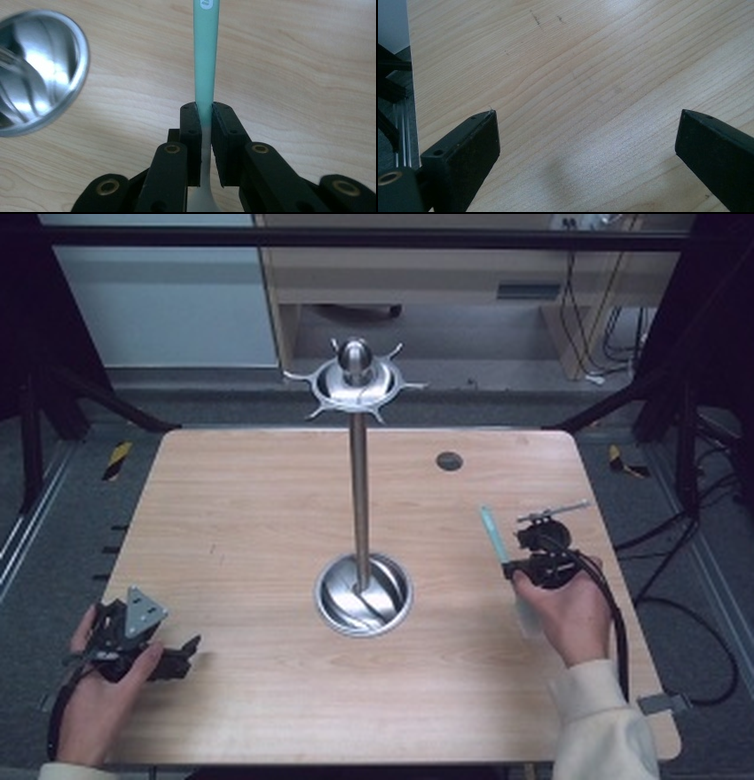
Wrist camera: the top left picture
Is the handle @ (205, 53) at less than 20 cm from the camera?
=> yes
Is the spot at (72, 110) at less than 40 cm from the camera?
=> yes
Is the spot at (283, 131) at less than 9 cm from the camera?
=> no
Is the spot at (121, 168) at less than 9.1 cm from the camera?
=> no
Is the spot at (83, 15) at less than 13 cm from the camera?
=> no
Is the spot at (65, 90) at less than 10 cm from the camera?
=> no
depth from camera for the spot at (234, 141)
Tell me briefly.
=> The depth of the spot at (234, 141) is 8 cm.
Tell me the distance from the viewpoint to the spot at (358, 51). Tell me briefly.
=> The camera sees the spot at (358, 51) at a depth of 18 cm.
